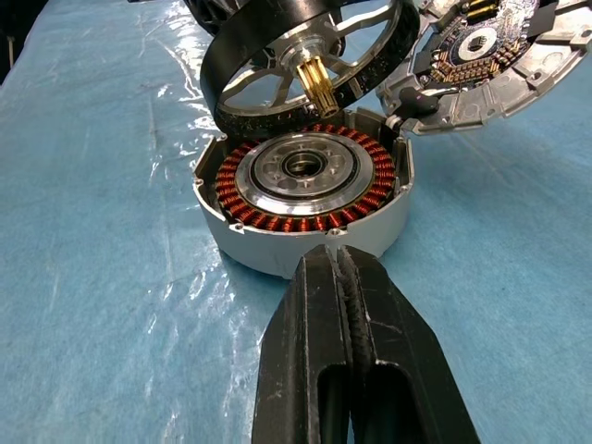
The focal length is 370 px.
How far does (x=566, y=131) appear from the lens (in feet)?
0.667

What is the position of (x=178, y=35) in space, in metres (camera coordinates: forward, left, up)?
(0.375, 0.118, 0.198)

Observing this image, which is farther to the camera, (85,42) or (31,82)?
(85,42)

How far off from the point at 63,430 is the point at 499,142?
0.236 metres

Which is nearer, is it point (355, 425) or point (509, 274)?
point (355, 425)

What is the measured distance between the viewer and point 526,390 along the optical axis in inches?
4.52

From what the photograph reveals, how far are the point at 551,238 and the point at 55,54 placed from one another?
1.509 ft

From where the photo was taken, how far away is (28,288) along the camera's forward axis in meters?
0.161

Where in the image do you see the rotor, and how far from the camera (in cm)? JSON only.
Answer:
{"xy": [305, 55], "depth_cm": 12.8}

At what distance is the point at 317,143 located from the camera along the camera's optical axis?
0.548 feet

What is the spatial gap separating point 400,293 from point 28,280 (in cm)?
16.9

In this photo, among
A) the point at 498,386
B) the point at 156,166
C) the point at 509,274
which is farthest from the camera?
the point at 156,166

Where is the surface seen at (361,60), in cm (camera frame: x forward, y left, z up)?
(14.5, -2.7, 6.6)

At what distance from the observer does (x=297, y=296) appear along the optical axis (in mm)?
74

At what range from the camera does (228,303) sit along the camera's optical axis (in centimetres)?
14.6

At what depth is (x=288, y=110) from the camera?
0.163 m

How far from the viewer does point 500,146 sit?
200mm

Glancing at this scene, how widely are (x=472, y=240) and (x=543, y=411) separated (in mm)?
69

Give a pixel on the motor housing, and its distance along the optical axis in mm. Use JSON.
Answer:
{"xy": [305, 176], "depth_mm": 161}
